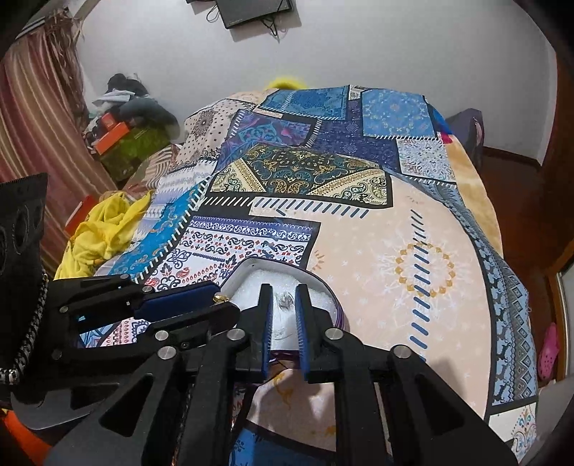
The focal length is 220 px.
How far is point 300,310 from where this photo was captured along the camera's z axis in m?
0.095

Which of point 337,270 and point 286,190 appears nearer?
point 337,270

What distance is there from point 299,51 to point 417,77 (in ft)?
2.260

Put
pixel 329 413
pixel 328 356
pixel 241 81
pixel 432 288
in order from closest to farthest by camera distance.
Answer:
pixel 328 356 < pixel 329 413 < pixel 432 288 < pixel 241 81

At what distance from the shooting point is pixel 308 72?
3.312 ft

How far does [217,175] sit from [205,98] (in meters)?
1.350

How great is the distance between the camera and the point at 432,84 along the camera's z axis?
0.815 m

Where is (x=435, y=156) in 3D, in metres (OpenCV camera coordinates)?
(0.344, -0.177, 0.376)

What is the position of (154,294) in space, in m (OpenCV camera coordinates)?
(-0.076, 0.034, 0.116)

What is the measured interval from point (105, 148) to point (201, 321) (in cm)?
164.2

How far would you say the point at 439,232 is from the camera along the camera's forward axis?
17.0 cm

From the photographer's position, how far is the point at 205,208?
28.6 cm

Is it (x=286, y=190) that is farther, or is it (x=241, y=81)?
(x=241, y=81)

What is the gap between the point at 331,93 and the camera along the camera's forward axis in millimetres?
596

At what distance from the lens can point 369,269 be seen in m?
0.169

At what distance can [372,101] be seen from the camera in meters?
0.492

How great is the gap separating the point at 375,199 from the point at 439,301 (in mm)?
133
